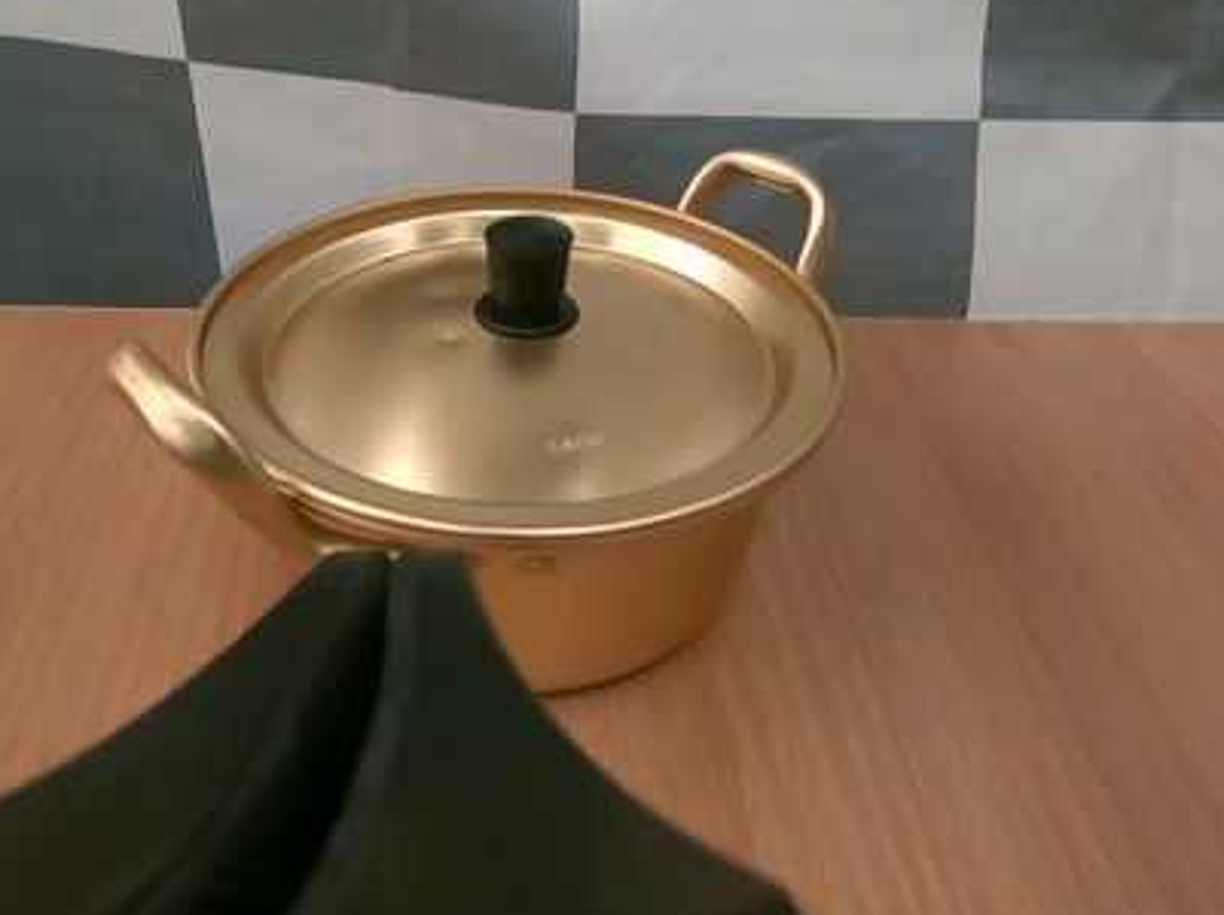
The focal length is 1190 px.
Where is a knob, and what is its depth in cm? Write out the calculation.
Pixel: (523, 306)
Edges: (528, 218), (528, 337)
Span in the image = 337 − 218 = 119 px
True span ≈ 3.1 cm
Depth = focal length × true span ÷ span in the image = 1190 × 3.1 ÷ 119 = 31.0 cm
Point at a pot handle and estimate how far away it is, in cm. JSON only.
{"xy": [727, 169], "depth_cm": 37.9}
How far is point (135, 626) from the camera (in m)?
0.317
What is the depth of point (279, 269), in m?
0.337
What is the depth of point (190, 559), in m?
0.340
